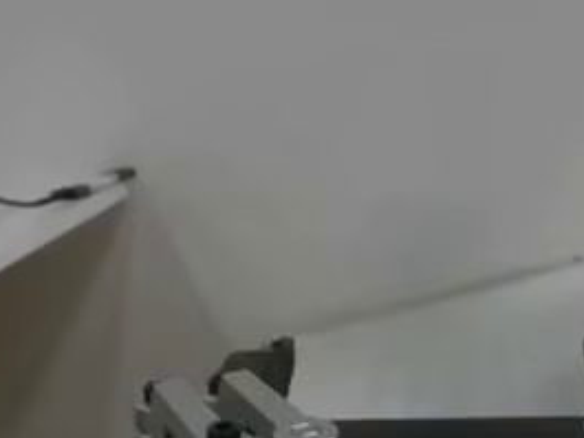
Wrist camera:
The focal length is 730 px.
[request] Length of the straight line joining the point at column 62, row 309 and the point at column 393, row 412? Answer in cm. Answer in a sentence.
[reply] The point at column 62, row 309 and the point at column 393, row 412 sit about 43.3 cm from each other.
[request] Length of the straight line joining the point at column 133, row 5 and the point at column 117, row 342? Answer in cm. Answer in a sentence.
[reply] The point at column 133, row 5 and the point at column 117, row 342 sit about 36.4 cm from each other.
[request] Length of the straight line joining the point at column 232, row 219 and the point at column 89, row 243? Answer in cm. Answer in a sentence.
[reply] The point at column 232, row 219 and the point at column 89, row 243 sit about 16.0 cm from each other.
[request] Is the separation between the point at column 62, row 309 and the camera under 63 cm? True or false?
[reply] false
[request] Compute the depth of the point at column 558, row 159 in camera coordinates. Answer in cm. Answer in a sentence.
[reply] The point at column 558, row 159 is at a depth of 67.3 cm.
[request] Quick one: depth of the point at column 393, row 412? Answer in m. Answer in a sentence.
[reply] Along the camera's viewing axis, the point at column 393, row 412 is 0.562 m out.
